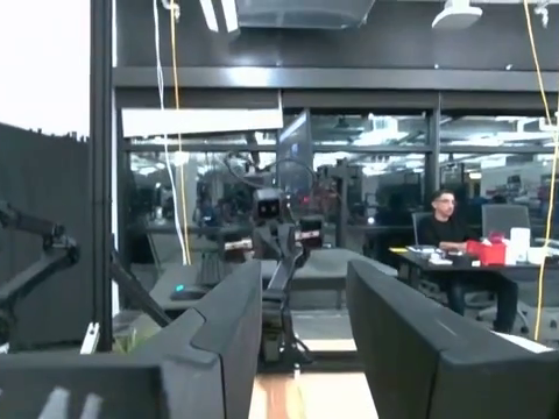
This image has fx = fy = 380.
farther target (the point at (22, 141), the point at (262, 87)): point at (262, 87)
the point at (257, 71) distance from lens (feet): 12
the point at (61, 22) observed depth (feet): 11
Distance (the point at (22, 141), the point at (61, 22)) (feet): 4
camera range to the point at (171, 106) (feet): 12
